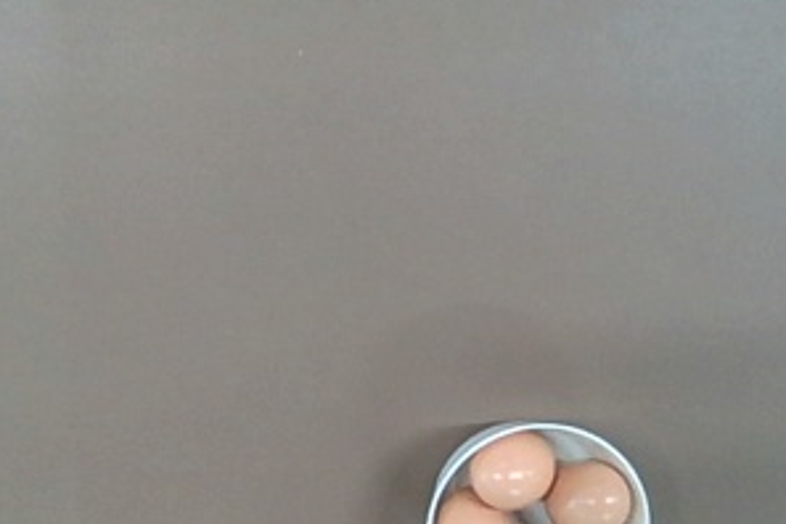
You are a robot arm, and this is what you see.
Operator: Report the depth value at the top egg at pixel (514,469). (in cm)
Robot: 52.4
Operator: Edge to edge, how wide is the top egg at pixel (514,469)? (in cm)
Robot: 4.5
